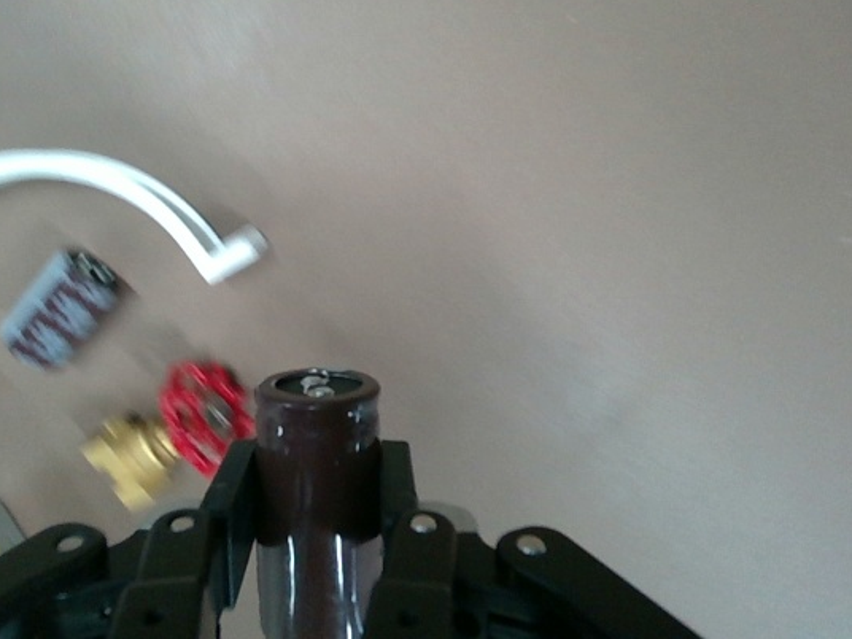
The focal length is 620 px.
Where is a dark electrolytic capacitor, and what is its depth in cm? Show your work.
Location: (53, 320)
Edge pixels: (23, 359), (98, 261)
Apparent size = sqrt((98 - 23)**2 + (359 - 261)**2) = 123 px
Actual size ~ 5.1 cm
Depth = focal length * actual size / apparent size = 620 * 5.1 / 123 = 25.7 cm
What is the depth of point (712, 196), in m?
0.294
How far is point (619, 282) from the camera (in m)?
0.299
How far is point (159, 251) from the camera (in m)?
0.282
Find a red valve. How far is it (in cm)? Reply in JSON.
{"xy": [204, 412], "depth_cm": 26.0}
